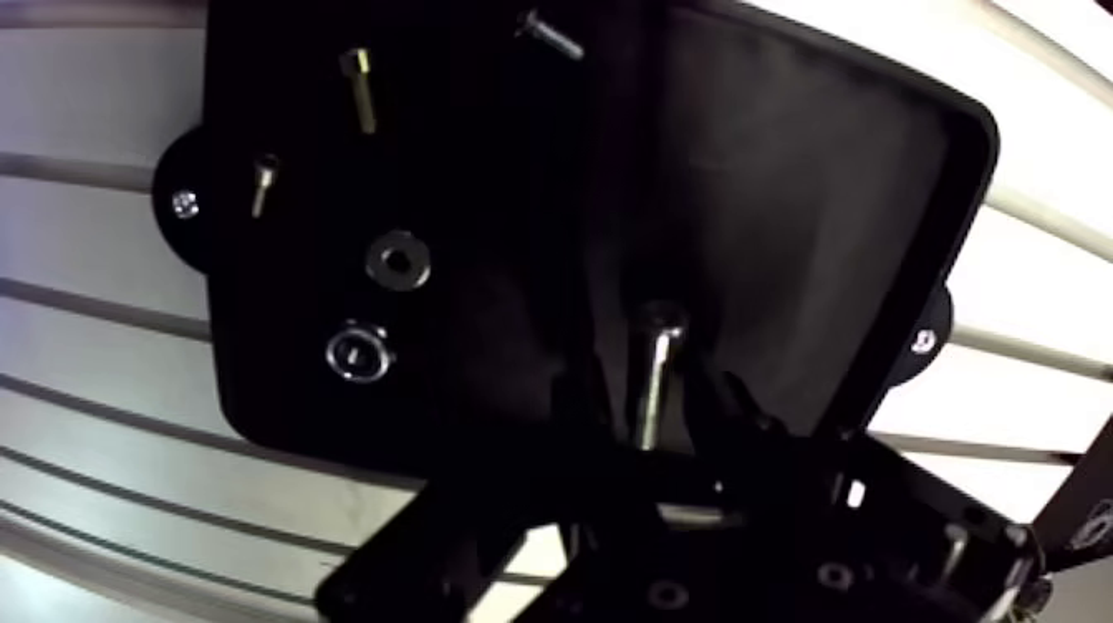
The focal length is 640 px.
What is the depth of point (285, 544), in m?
0.243
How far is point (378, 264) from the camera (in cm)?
16.5
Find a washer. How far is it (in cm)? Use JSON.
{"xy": [356, 352], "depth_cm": 17.5}
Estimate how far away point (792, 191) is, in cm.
15.4
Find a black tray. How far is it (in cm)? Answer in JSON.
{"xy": [795, 216], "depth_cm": 15.8}
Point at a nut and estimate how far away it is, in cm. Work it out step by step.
Position in the image: (398, 260)
Edges: (366, 260), (429, 260)
Apparent size = 429 − 366 = 63 px
Physical size ≈ 1.7 cm
Depth = focal length × physical size ÷ apparent size = 640 × 1.7 ÷ 63 = 17.3 cm
